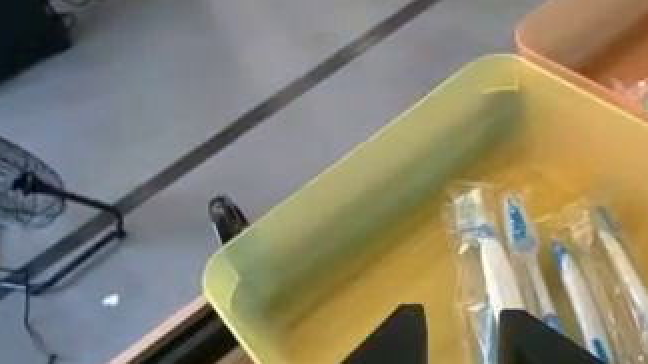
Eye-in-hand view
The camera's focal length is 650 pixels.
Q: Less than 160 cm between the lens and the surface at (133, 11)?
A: no
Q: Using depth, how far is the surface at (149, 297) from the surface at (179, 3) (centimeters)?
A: 138.9 cm
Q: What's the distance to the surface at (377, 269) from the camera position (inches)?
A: 13.0 in
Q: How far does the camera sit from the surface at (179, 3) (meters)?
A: 2.596 m
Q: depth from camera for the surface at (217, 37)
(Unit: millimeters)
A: 2328 mm
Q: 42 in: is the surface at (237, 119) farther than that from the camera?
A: yes
